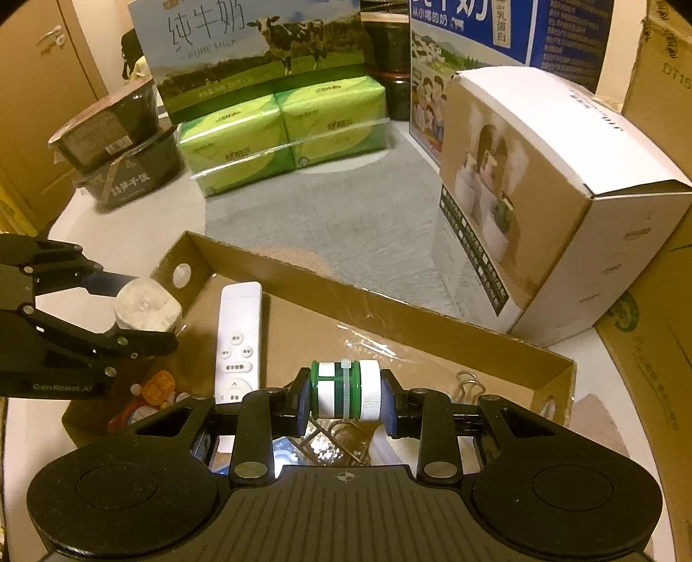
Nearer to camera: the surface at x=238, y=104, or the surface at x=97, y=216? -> The surface at x=238, y=104
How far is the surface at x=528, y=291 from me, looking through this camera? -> 154 millimetres
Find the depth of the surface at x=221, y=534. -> 39 millimetres
